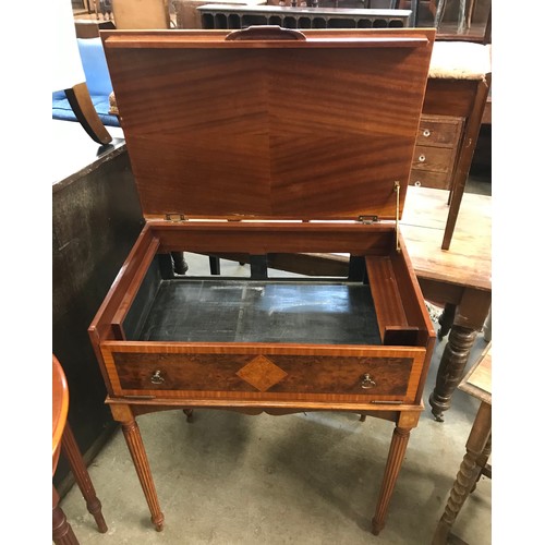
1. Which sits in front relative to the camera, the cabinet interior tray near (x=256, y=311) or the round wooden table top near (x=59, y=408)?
round wooden table top
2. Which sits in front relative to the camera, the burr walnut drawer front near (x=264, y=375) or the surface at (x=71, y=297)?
burr walnut drawer front near (x=264, y=375)
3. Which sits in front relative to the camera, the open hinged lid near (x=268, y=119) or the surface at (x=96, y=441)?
open hinged lid near (x=268, y=119)
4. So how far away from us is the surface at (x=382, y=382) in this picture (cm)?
139.1
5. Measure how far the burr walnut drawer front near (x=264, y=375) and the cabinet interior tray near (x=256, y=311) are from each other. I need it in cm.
31.1
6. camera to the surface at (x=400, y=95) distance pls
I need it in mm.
1469
